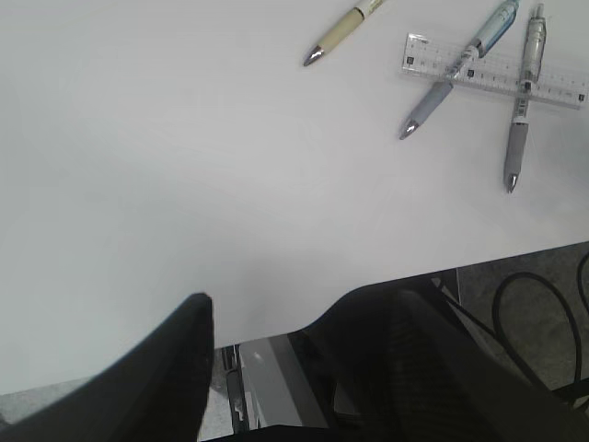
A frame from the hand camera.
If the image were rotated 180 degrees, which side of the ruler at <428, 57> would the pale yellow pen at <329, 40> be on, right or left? right
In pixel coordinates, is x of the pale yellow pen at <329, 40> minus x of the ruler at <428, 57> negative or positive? negative
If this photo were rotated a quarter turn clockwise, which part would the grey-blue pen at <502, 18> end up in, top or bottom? bottom
